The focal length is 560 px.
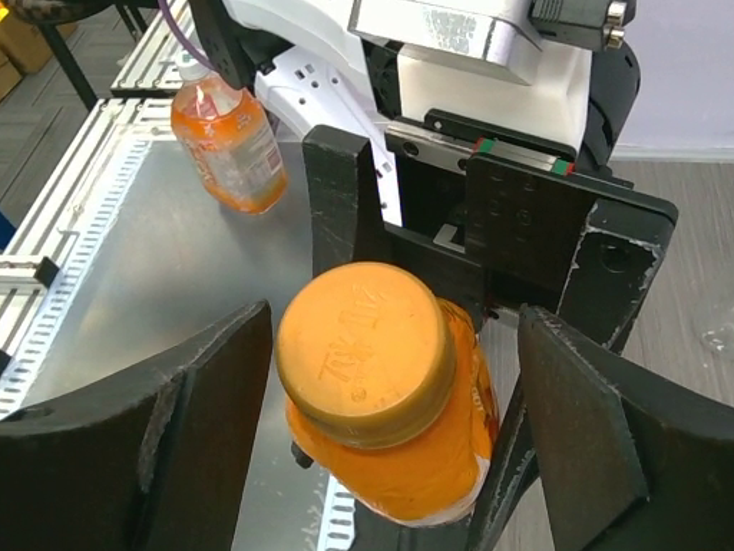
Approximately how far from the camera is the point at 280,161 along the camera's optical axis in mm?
665

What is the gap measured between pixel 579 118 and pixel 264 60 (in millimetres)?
353

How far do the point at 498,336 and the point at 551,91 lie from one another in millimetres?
445

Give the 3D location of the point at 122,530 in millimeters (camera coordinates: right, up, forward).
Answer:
(-32, -33, 76)

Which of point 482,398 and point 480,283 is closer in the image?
point 482,398

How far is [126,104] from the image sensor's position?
859 millimetres

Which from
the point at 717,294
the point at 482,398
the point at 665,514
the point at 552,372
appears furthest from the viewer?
the point at 717,294

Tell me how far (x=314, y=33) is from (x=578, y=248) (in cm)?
25.5

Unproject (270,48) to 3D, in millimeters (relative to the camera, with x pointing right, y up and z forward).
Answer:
(-78, 183, 449)

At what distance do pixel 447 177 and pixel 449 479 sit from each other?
3.80 inches

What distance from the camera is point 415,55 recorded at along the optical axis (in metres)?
0.136

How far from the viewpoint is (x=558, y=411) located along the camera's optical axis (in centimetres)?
10.9

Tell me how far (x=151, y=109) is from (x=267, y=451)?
56.1 centimetres

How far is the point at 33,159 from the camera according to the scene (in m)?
2.068

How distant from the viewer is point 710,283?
0.565 meters

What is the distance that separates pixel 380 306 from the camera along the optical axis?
0.399 ft

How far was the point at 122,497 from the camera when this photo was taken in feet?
0.248

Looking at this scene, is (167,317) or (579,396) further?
(167,317)

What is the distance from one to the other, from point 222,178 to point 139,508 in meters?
0.576

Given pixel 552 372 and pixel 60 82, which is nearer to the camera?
pixel 552 372

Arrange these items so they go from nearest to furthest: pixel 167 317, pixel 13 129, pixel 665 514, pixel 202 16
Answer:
pixel 665 514
pixel 202 16
pixel 167 317
pixel 13 129

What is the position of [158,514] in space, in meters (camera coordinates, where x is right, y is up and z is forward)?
(-0.031, -0.035, 0.086)

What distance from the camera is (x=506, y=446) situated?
0.172 m
